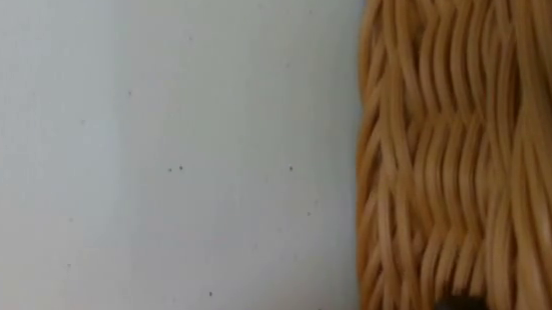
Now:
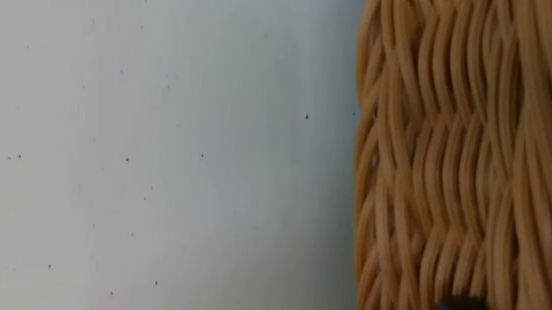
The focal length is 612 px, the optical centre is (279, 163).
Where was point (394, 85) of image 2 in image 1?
moved
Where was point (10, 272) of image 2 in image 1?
[168, 300]
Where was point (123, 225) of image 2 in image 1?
[288, 245]
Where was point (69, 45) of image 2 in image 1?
[232, 36]
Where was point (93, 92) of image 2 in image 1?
[257, 91]
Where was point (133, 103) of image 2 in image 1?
[301, 103]
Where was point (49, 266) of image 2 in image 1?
[209, 292]
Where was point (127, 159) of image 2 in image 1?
[293, 168]
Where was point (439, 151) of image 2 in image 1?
moved
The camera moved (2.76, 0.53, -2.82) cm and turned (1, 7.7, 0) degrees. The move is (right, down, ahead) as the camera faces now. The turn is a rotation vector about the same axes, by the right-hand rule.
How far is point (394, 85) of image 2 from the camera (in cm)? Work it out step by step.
Match in image 1: it moved, so can't triangulate
Depth: about 13.1 cm
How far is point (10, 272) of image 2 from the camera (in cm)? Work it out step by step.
Match in image 1: (168, 300)
Lens distortion: small
Corrected for the turn = (168, 300) rotated by (-1, -7.7, 0) degrees = (80, 316)
Disparity in x = 80 - 10 = 70 px
Pixels from centre = 80 - 279 = -199 px
Depth = (focal length * move right - pixels from centre * move ahead) / disparity = (612 * 2.76 - (-199) * (-2.82)) / 70 = (1689.12 - 561.18) / 70 = 1127.94 / 70 = 16.1 cm
